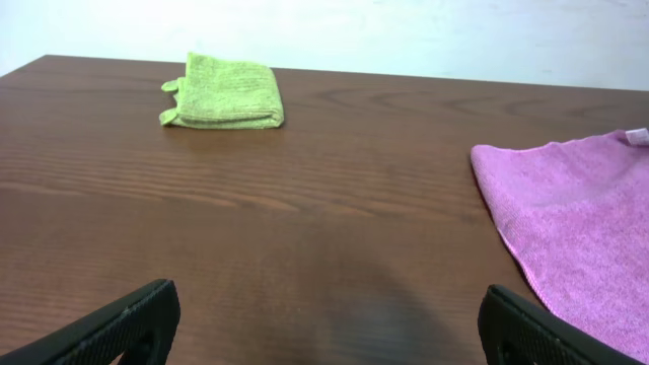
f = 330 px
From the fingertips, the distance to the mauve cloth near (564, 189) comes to 37.2 centimetres.
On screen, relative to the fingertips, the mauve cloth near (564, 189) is higher.
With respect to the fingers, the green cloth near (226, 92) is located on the left.
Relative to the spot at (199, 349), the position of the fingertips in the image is higher.
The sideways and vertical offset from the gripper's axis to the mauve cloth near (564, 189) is 26.1 centimetres right and 9.1 centimetres down.
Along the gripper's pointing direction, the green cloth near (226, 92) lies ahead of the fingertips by 37.4 centimetres.
